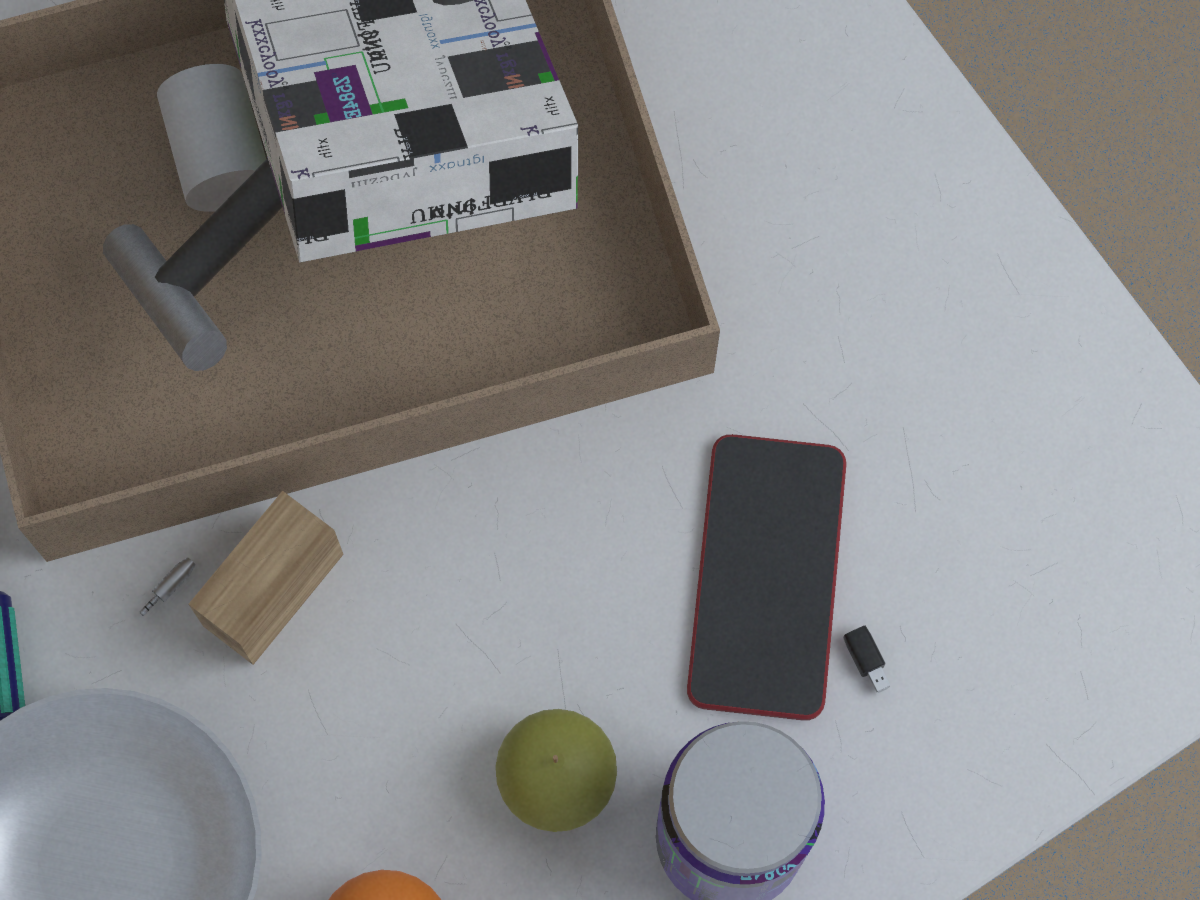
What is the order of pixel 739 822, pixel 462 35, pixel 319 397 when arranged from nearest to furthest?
pixel 739 822 < pixel 462 35 < pixel 319 397

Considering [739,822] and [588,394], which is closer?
[739,822]

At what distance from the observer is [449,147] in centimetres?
131.5

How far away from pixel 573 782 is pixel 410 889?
0.103 m

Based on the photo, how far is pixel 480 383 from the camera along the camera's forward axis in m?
1.470

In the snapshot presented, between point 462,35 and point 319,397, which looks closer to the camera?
point 462,35

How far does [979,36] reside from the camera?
2.429 metres

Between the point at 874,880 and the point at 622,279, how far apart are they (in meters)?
0.379

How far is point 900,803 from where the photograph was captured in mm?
1402

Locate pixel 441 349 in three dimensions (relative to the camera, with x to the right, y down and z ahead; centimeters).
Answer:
(-9.3, -5.9, 147.5)

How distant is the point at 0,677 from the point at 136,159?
1.068ft

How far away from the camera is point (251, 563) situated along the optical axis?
54.50 inches

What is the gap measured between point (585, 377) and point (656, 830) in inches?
10.01

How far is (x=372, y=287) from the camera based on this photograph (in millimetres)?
1487

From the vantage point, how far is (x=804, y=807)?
1255 millimetres

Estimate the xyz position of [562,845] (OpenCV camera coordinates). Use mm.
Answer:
(-21, 219, 1395)

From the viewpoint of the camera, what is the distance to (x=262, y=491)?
1435 mm
